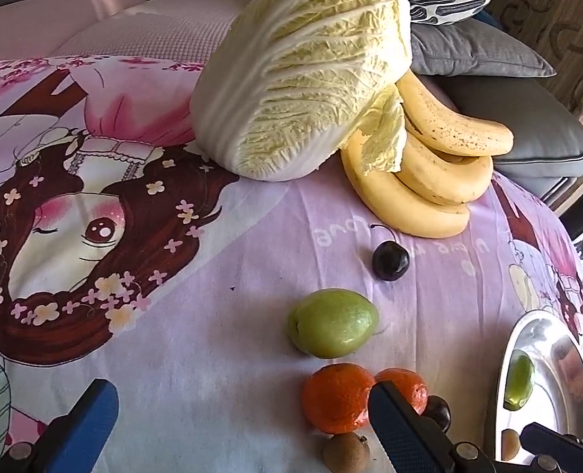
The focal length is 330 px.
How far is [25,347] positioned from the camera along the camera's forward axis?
0.126 m

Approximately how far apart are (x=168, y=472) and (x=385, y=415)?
10.8 centimetres

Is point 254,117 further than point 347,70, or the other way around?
point 254,117

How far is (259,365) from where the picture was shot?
6.55 inches

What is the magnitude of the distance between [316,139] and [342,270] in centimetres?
8.9

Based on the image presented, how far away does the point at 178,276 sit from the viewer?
0.181m

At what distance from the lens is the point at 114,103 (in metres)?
0.265

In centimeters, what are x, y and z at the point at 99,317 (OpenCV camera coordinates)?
(-10.6, 4.2, 15.2)

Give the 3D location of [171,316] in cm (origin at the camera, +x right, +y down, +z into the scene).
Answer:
(-6.6, 4.3, 16.6)

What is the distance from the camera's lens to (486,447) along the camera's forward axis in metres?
0.172

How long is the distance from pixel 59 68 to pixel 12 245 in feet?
0.908

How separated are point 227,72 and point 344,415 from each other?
19.8 centimetres

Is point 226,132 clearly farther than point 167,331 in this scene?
Yes

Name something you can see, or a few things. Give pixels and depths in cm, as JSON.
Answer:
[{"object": "oranges", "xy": [335, 399], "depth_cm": 14.1}]

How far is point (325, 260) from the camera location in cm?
22.2

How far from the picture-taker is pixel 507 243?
13.41 inches

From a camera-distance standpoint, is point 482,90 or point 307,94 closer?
point 307,94

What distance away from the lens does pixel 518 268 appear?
0.314m
